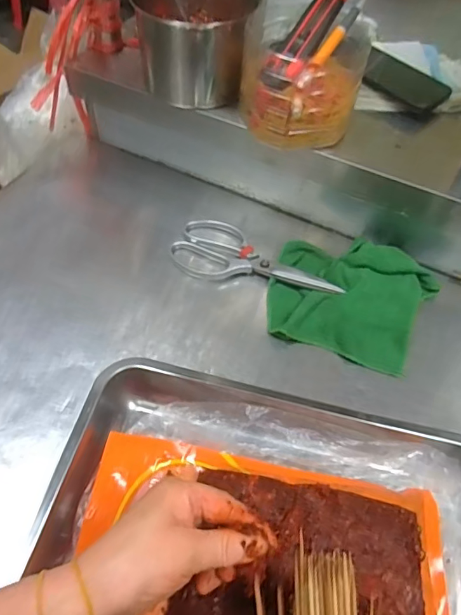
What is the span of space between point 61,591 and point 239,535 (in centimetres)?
10.6

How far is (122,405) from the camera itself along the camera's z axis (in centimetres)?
46.8

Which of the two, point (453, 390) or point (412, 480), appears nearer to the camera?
point (412, 480)

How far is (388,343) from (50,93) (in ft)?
1.894

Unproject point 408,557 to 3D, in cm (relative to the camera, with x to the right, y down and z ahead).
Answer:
(15.1, 21.2, 39.8)

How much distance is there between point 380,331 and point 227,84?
1.169 feet

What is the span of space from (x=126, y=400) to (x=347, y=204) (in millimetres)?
381

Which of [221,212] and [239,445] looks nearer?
[239,445]

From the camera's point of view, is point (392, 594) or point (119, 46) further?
point (119, 46)

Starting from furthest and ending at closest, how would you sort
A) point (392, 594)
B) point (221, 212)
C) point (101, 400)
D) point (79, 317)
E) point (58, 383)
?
point (221, 212) → point (79, 317) → point (58, 383) → point (101, 400) → point (392, 594)

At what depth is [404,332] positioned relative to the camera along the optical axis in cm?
54.8

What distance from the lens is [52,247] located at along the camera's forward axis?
58.7 cm

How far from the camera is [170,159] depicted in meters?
0.702

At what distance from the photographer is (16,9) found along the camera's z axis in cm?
214.4

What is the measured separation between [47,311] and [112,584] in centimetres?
35.7

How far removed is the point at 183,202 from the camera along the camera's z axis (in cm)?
67.5

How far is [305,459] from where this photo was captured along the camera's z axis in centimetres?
45.2

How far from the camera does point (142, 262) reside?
586 mm

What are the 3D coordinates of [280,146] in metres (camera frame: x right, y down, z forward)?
(0.060, -0.193, 0.558)

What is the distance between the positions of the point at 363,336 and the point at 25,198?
0.479m

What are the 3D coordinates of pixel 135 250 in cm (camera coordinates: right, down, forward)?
(-12.1, -7.3, 59.6)

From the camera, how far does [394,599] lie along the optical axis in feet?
1.237

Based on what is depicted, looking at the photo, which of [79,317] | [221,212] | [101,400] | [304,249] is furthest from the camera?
[221,212]
